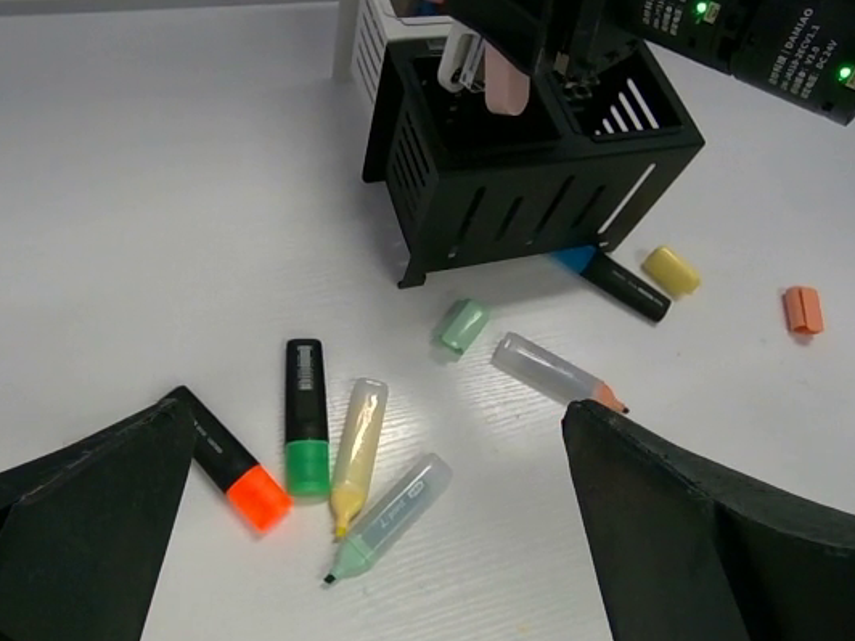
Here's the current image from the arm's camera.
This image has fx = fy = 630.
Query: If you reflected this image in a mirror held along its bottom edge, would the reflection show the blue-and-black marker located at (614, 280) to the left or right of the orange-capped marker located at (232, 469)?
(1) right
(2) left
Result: 1
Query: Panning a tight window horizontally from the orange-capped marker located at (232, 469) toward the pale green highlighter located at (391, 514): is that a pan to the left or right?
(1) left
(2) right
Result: 2
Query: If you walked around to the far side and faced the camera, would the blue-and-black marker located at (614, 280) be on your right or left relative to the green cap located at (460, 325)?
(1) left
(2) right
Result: 1
